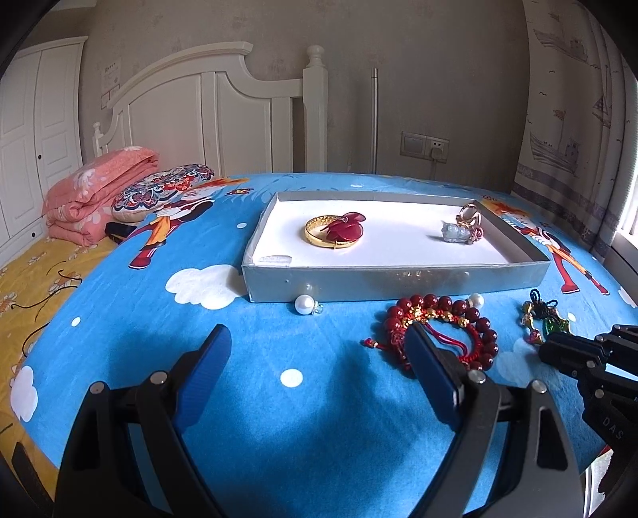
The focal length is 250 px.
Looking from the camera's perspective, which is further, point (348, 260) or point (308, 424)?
point (348, 260)

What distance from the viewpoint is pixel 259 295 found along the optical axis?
0.582 feet

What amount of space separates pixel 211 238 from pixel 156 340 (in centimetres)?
15.5

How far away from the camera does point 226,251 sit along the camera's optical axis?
0.810ft

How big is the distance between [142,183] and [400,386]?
0.863 meters

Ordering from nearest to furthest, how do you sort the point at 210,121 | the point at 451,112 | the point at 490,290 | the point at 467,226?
the point at 490,290 < the point at 467,226 < the point at 451,112 < the point at 210,121

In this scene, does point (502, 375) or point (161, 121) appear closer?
point (502, 375)

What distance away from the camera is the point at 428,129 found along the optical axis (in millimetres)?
717

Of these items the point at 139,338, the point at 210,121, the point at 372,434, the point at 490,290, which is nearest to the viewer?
the point at 372,434

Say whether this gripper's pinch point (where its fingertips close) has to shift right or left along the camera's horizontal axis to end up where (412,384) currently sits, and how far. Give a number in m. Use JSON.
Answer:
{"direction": "right", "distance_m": 0.055}

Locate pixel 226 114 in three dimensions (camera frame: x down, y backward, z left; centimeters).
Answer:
(-59.0, -80.1, 36.6)

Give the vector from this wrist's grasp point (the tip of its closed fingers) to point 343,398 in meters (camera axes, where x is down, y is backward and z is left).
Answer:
(0.039, 0.012, -0.014)

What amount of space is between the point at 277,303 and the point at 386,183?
380 millimetres

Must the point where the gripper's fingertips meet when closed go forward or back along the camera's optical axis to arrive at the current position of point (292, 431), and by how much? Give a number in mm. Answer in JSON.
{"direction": "back", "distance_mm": 29}

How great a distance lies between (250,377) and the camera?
5.05 inches

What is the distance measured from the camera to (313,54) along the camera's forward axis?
0.615 metres

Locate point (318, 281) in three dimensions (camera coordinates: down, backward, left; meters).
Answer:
(0.013, -0.170, 0.000)

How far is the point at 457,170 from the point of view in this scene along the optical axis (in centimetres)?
75.9

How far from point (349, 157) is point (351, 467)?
904 mm

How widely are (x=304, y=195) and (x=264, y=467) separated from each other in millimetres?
292

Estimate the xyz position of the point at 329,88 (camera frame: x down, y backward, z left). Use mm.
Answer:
(-622, -722, -40)

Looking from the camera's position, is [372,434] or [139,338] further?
[139,338]

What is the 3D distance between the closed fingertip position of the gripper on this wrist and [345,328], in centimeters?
3.7

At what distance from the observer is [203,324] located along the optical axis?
0.162 m

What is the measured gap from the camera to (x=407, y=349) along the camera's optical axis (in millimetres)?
112

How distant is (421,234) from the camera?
0.894 ft
